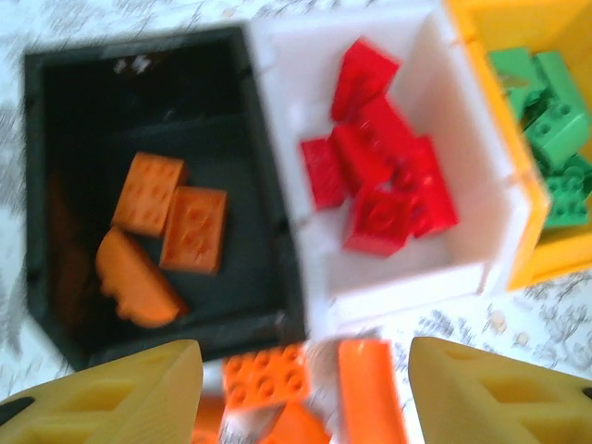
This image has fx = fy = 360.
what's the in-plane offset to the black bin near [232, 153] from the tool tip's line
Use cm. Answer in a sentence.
Move 5.1 centimeters to the left and 0.3 centimeters up to align with the black bin near [232, 153].
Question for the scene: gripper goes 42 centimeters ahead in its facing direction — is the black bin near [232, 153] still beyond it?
No
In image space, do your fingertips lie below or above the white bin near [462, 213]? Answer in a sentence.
In the picture, the fingertips are below the white bin near [462, 213].
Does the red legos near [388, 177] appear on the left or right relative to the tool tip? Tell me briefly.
Hmm, right.
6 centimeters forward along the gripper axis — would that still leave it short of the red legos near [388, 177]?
Yes
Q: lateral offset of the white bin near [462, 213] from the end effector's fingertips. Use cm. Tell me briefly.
9.9 centimeters to the right or so.
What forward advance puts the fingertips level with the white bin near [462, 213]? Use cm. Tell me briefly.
The white bin near [462, 213]: 13.4 centimeters.
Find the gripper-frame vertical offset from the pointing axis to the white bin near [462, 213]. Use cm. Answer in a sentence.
The up/down move of the end effector in its own frame that lines it up with the white bin near [462, 213] is 2.0 centimeters down.
